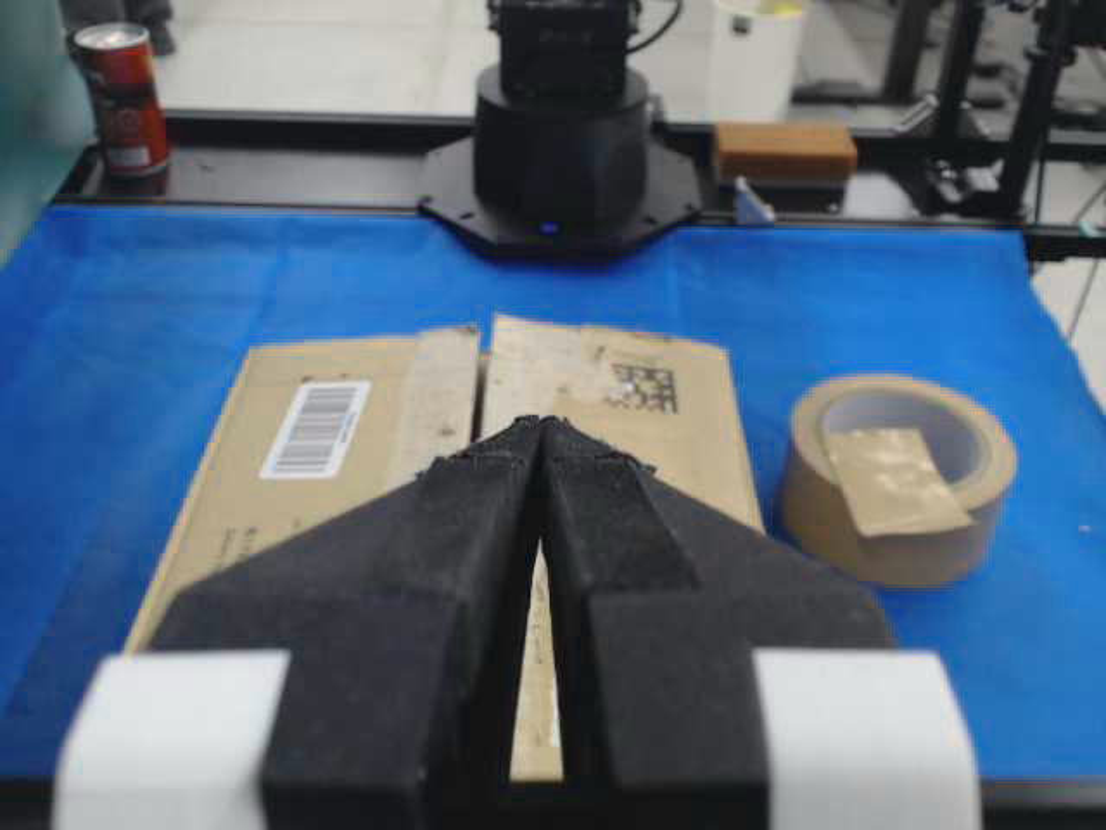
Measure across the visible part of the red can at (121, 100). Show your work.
Actual span: about 4.6 cm
Opposite edges: (95, 107), (155, 92)
Span in pixels = sqrt((155 - 95)^2 + (107 - 92)^2) = 62 px
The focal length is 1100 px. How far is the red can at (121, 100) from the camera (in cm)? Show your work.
Depth = focal length * actual span / span in pixels = 1100 * 4.6 / 62 = 81.6 cm
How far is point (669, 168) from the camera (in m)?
0.869
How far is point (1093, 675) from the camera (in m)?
0.467
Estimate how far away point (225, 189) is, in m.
0.838
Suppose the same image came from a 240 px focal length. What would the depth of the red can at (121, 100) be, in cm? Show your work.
Depth = focal length * actual span / span in pixels = 240 * 4.6 / 62 = 17.8 cm
